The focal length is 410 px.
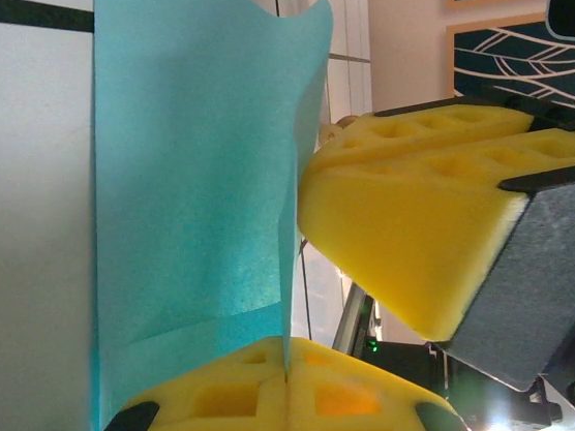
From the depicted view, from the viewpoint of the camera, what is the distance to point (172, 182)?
0.104 m

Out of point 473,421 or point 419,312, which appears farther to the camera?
point 473,421

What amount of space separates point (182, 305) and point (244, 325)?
0.101 feet

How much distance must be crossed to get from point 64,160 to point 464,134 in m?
0.087

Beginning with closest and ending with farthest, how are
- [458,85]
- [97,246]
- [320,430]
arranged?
[320,430] < [97,246] < [458,85]

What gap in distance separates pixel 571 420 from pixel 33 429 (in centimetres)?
37.5

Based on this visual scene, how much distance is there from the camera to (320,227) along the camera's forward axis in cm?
8.7

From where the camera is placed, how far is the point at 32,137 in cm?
6.5

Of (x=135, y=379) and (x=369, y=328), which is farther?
(x=369, y=328)

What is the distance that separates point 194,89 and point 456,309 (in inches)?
3.41

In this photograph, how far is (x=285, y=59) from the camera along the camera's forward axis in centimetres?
18.2

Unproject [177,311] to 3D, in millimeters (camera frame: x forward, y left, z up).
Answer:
(105, 29, -25)

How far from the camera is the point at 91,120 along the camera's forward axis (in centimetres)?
7.8

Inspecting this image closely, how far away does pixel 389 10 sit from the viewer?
1.868 feet

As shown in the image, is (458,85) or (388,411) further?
(458,85)

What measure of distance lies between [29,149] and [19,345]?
0.031 metres

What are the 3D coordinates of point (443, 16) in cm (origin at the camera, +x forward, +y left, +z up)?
(55.9, -21.3, 27.3)

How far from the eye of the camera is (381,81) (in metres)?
0.599

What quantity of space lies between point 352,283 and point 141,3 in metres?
0.354

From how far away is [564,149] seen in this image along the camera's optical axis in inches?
3.49

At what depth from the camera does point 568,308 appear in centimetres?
8.8

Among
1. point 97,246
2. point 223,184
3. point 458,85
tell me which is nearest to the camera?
point 97,246

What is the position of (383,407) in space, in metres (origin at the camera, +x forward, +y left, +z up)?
(0.065, -0.015, -0.030)
